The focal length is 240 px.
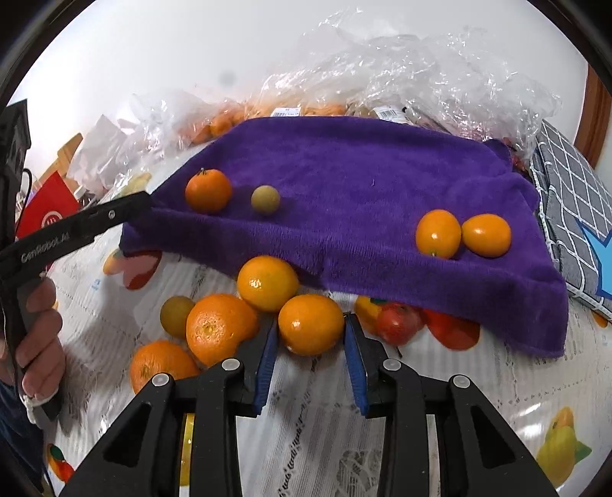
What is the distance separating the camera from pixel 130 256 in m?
0.18

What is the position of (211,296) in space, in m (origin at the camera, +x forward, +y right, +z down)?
(0.114, -0.051, 0.020)

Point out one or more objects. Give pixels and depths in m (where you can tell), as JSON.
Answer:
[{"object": "red fruit", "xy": [396, 323], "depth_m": 0.121}, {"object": "small yellow-green fruit", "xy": [265, 199], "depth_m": 0.177}, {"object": "purple towel", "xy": [344, 168], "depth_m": 0.227}, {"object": "grey checked cloth", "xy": [574, 214]}, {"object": "small orange", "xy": [311, 324], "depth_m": 0.104}, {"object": "tangerine", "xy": [209, 190], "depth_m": 0.179}]

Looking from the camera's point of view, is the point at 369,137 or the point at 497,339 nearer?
the point at 497,339

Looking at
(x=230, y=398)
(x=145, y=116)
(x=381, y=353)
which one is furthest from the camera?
(x=145, y=116)

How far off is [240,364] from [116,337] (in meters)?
0.14

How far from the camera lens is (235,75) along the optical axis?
35.0 centimetres

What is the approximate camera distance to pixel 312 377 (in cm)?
11.3

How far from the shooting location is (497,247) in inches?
4.99

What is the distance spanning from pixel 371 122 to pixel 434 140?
0.08 metres

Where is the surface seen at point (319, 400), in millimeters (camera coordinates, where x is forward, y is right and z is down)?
(104, 5, 71)

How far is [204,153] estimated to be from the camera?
23.1 centimetres

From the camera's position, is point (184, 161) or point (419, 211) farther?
point (184, 161)

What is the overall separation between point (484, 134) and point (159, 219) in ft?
1.26

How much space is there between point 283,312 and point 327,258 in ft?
0.12

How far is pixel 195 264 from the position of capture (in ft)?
0.56

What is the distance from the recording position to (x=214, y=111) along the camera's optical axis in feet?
1.07

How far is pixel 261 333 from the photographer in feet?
0.33
